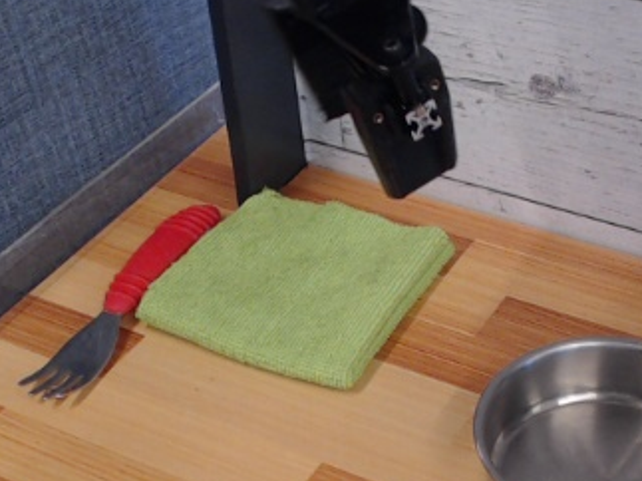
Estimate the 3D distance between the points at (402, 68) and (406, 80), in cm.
0.4
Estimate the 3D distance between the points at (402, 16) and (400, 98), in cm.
2.4
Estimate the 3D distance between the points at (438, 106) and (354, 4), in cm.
4.0
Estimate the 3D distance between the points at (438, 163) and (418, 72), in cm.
4.5
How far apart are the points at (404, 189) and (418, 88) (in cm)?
4.4
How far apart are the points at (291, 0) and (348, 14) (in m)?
0.024
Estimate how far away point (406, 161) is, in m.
0.404
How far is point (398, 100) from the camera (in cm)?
36.9
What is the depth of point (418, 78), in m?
0.372
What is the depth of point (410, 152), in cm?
40.2
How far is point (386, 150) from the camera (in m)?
0.385
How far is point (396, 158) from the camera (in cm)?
40.1
